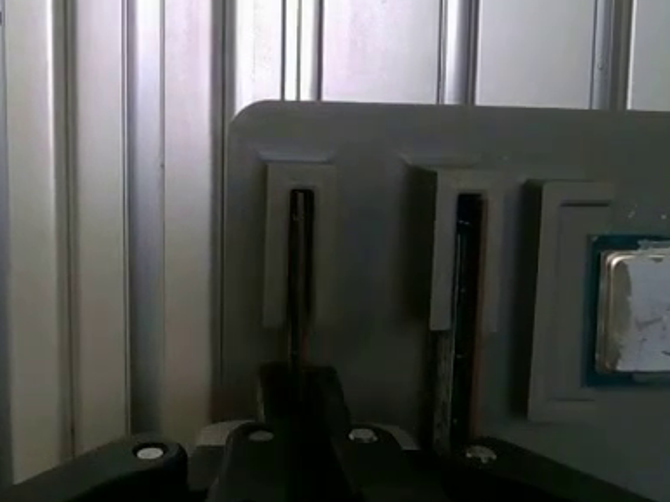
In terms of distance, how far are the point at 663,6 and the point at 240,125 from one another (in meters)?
0.11

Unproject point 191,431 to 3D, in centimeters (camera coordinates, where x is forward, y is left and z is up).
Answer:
(18.1, 3.8, -4.8)

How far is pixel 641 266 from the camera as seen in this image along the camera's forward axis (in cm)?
16.7

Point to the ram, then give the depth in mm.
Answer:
[302,271], 149 mm

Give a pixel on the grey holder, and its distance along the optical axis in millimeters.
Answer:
(386, 141), 165 millimeters

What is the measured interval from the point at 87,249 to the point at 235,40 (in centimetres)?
6.5

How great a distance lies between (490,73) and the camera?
0.573ft

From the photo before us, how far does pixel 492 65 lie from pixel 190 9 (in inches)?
3.01

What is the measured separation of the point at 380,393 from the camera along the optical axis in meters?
0.18

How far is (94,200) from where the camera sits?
168 millimetres

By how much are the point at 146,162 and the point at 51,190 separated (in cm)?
2.5

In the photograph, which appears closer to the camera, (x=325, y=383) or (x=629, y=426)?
(x=325, y=383)

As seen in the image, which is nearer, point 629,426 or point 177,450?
point 177,450

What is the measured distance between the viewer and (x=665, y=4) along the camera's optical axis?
17.8 cm

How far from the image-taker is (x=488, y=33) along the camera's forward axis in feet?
0.57

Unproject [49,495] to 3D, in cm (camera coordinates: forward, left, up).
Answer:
(9.6, 4.1, -3.5)

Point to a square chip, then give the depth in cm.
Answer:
(663, 308), 17.0 cm

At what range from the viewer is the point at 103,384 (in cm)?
17.6

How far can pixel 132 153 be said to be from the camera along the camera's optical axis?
167 mm

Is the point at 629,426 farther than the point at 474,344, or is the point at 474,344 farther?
the point at 629,426
